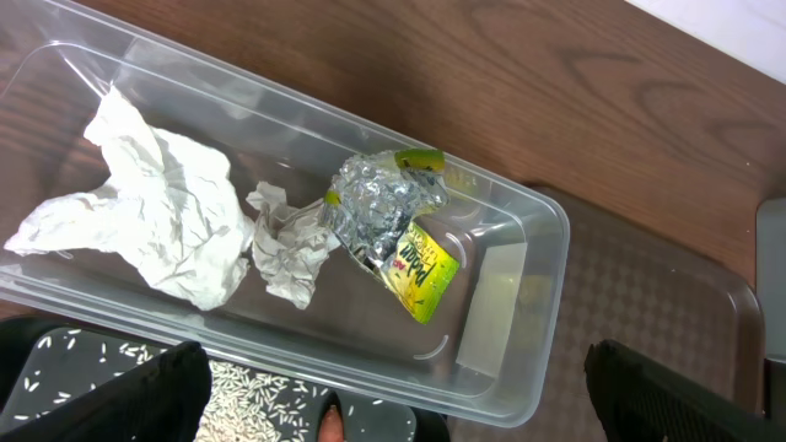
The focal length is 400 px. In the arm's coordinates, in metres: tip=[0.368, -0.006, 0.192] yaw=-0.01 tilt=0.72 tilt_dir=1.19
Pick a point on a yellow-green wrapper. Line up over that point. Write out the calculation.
Yellow-green wrapper: pixel (418, 270)
Spot straight below the gripper: (309, 323)
Error right in the picture ≈ 0.076 m
Error up in the picture ≈ 0.038 m
Picture right, in the arm's axes = (cos(yaw), sin(yaw)) = (cos(-0.01), sin(-0.01)) = (1.000, -0.010)
Picture up, in the arm's axes = (-sin(yaw), cos(yaw)) = (0.010, 1.000)
Move = error right × picture right + error up × picture up = 0.076 × (1.000, -0.010) + 0.038 × (0.010, 1.000) = (0.076, 0.037) m
Goal = tip + move = (0.368, -0.006) + (0.076, 0.037) = (0.444, 0.031) m
Distance to move = √(0.076² + 0.037²) = 0.085 m
Lined up already (within 0.02 m)? 0.085 ≥ 0.02, so no
